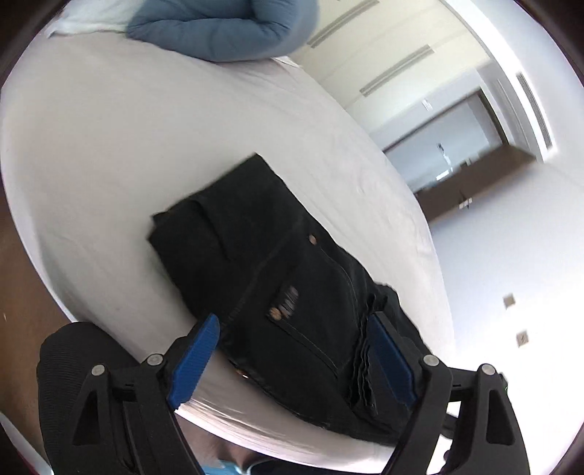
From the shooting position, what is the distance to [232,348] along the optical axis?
0.16 m

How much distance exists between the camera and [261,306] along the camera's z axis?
0.19m

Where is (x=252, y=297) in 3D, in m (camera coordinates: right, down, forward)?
(-0.033, 0.045, 0.187)

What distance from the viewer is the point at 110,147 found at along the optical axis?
0.544 ft

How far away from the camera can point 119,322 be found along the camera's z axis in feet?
0.41

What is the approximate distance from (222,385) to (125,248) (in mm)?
141

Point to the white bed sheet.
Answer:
[145, 139]

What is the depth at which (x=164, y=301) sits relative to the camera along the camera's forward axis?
0.522ft

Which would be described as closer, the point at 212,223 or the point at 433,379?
the point at 433,379

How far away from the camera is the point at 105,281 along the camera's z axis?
12.7 centimetres

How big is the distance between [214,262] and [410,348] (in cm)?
15.5

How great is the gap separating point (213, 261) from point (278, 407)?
0.501ft

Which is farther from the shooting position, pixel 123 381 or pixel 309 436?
pixel 309 436

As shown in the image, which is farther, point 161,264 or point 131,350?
point 161,264

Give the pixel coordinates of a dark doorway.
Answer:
(467, 160)

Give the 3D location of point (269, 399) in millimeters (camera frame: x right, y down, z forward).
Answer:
(-19, 144, 175)

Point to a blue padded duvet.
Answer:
[226,29]

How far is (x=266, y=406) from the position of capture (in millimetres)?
169

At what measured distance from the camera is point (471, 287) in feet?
4.92

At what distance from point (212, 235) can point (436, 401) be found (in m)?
0.19
